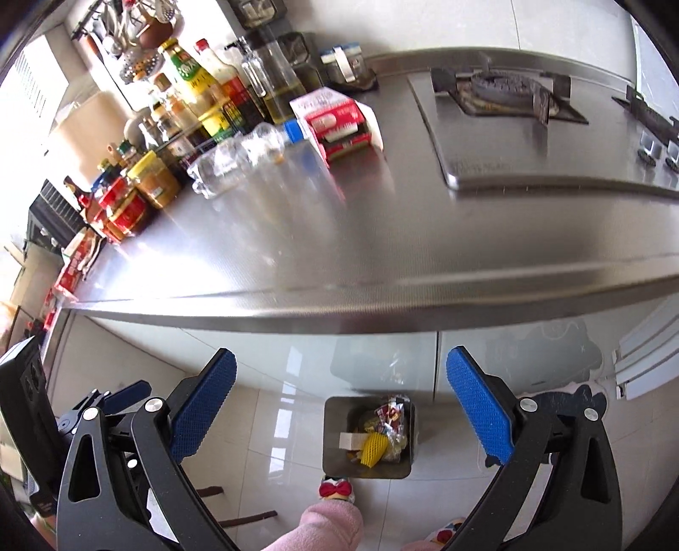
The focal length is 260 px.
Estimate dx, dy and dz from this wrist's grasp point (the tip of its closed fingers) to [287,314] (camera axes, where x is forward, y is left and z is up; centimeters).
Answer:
(5.0, 3.7, 1.2)

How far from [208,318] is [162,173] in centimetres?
37.9

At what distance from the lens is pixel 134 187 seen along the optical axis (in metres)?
0.382

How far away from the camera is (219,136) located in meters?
0.377

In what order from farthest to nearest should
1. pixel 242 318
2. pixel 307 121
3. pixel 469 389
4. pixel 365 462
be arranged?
1. pixel 365 462
2. pixel 307 121
3. pixel 242 318
4. pixel 469 389

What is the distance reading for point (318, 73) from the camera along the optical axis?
41.9 centimetres

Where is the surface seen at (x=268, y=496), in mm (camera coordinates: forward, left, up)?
(749, 281, -878)

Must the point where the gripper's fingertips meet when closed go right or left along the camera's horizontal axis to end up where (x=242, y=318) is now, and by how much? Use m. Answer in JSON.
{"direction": "left", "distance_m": 0.077}

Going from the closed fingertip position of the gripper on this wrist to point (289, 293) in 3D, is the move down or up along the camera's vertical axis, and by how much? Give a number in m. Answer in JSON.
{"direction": "up", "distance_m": 0.026}

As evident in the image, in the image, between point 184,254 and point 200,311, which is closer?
point 200,311

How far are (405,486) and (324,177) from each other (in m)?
0.935

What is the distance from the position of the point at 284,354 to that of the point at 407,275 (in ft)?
0.955

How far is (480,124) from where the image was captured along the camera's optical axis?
0.220 m

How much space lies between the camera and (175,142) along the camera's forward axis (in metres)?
0.383

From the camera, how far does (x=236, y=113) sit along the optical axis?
36.5 centimetres

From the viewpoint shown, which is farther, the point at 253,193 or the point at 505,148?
the point at 253,193

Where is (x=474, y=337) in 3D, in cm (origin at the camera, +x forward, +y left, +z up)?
(24.3, -14.2, -6.1)

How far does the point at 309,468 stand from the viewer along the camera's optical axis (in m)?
0.790

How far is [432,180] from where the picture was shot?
0.673 feet

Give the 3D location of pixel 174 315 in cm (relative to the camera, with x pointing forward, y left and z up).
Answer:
(22.7, 16.7, -3.7)

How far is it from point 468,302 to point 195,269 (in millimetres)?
254

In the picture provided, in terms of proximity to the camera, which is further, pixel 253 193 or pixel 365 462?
pixel 365 462

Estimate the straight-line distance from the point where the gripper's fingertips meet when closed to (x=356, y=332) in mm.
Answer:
53

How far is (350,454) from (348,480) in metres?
0.290

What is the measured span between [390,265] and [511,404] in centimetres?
12.1

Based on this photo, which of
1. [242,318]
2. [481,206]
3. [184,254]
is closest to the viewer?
[481,206]

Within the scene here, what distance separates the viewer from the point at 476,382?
8.1 centimetres
